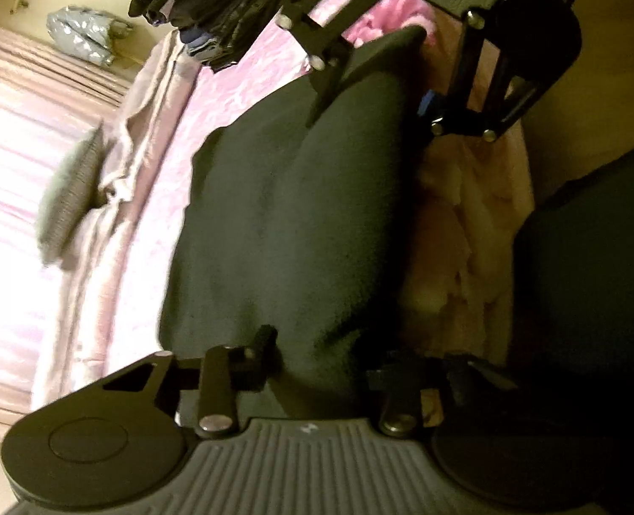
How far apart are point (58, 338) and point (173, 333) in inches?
22.96

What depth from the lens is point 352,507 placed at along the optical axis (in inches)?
1.51

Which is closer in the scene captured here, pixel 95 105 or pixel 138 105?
pixel 138 105

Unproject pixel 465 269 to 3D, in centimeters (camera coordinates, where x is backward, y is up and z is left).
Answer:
(-14.2, -0.6, -7.2)

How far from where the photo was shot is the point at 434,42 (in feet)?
0.562

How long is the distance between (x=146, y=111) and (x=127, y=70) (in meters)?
1.706

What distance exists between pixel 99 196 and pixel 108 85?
1.707 meters

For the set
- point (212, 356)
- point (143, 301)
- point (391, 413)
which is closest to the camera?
point (391, 413)

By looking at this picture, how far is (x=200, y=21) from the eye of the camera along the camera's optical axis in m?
0.487

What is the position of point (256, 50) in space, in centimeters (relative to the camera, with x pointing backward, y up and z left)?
(-46.6, 36.8, 10.6)

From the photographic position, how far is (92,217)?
0.630 m

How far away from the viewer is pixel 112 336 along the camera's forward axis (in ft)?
1.900

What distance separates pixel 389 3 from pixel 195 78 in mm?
780

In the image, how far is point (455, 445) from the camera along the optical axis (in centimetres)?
4.9

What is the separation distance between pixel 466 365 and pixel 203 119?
59.3cm

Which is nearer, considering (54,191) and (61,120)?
(54,191)

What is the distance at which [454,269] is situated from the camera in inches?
5.44

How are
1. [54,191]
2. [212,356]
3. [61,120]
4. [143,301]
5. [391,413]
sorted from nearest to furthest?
[391,413], [212,356], [143,301], [54,191], [61,120]

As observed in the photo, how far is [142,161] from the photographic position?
26.06 inches

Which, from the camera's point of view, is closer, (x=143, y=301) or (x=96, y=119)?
(x=143, y=301)

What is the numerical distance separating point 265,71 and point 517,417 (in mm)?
449

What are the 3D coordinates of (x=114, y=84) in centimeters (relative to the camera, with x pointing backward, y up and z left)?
(-166.0, 125.2, 144.0)

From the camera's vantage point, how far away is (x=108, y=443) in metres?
0.046
